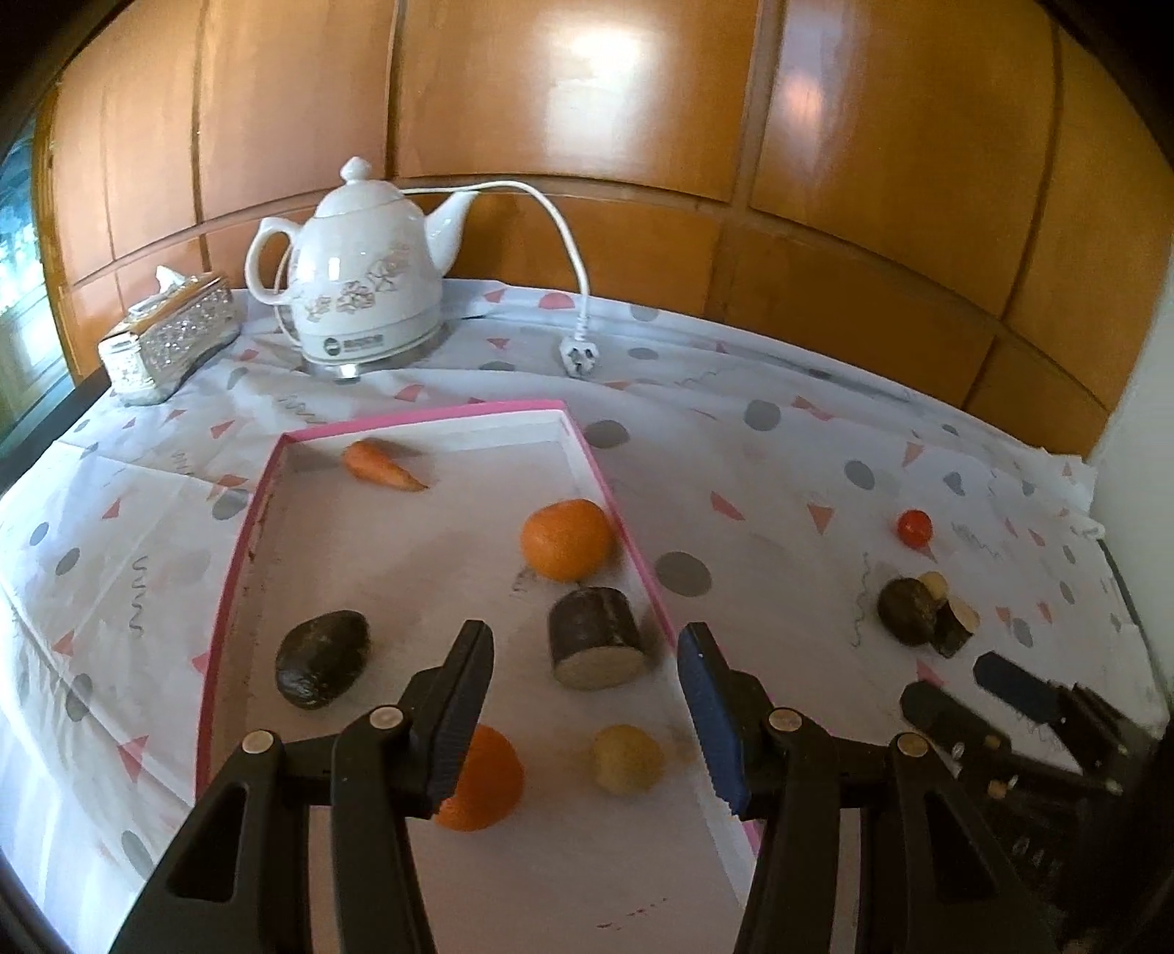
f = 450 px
What would the coordinates of the dark cut cylinder be in the camera's reference frame (x right, y down, z forward), in centimeters?
(0.5, 4.5, 15.5)
Suppose the camera sits at the origin with axes x right, y down, z forward. Where, in centimeters, is the carrot?
(-11.7, -2.7, 24.4)
What are the coordinates, in centimeters, of the dark avocado in a camera-centered frame with axes x right, y down, z forward?
(-9.5, 5.4, 13.8)
I need the 3D location of the white electric kettle in the camera's coordinate frame (x right, y down, z forward). What is it in centimeters?
(-17.6, -19.0, 29.8)
